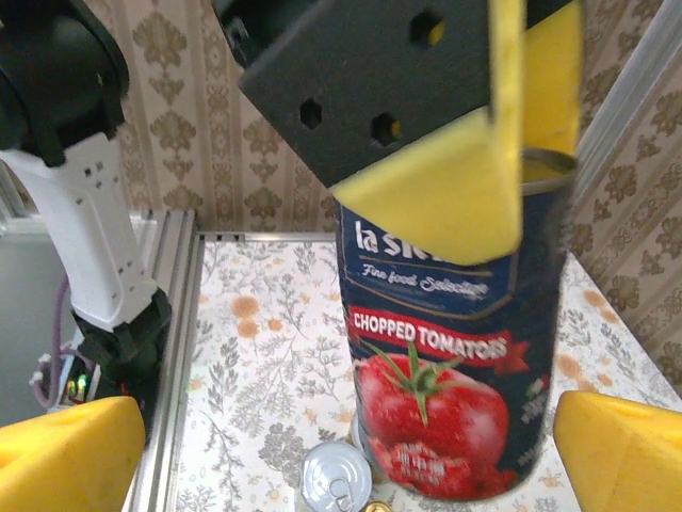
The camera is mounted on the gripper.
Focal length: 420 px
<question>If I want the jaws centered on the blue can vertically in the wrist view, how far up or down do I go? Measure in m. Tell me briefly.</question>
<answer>A correction of 0.002m up.</answer>
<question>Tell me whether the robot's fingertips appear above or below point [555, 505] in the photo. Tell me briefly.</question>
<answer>The robot's fingertips appear above point [555, 505] in the photo.</answer>
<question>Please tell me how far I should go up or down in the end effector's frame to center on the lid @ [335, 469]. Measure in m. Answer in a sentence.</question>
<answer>Moving 0.301m down aligns it.</answer>
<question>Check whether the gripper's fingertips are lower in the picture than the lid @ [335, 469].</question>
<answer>No.</answer>
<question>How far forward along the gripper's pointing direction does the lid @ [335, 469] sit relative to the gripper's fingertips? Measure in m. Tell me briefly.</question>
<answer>Close to 0.218m.</answer>
